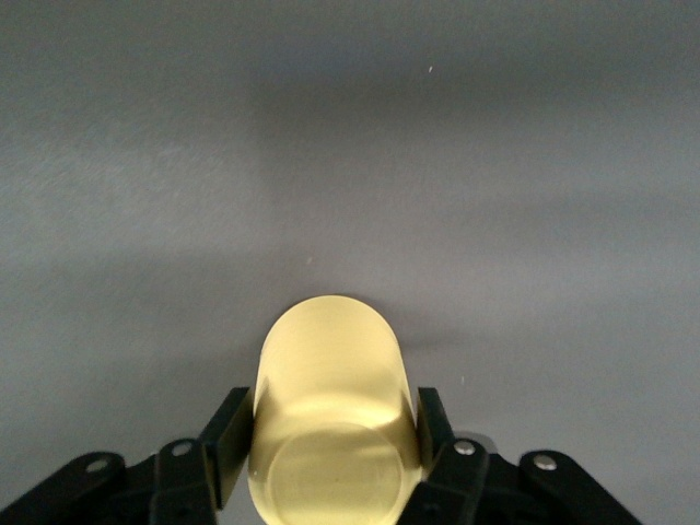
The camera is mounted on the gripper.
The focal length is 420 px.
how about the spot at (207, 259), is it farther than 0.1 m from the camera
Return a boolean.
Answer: True
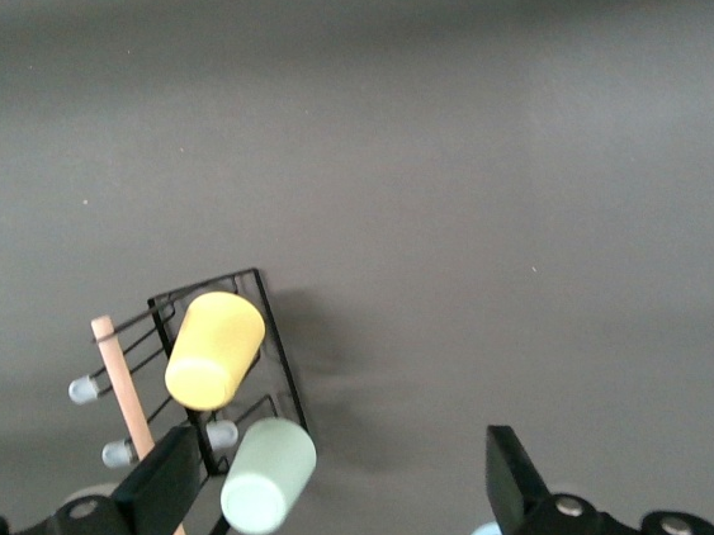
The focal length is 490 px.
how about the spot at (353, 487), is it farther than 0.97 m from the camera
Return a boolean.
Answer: False
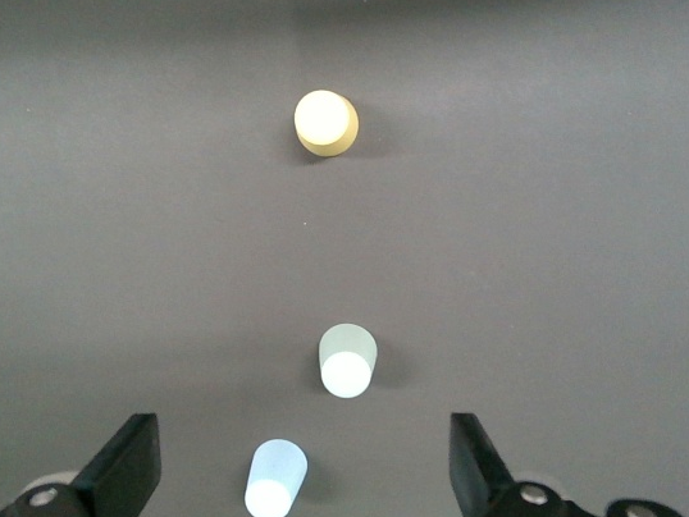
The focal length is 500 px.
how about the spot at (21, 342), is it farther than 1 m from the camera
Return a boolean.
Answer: False
